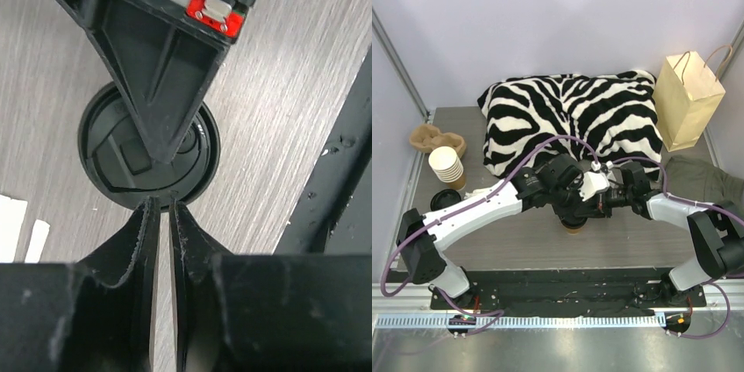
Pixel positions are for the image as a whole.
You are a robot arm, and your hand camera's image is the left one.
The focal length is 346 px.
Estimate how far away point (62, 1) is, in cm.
14.3
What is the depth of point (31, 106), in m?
0.31
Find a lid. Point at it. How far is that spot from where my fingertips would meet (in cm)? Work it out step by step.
Where the fingertips would meet: at (163, 205), depth ≈ 14.9 cm
Lid: at (101, 148), depth ≈ 20.5 cm
Forward = object depth - fingertip depth = 20.5 - 14.9 = 5.6 cm
Right of the fingertips ≈ -3.8 cm
Down from the fingertips ≈ -2.7 cm
Distance = √(forward² + right² + down²) = √(5.6² + (-3.8)² + (-2.7)²) = 7.3 cm
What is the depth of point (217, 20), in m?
0.12
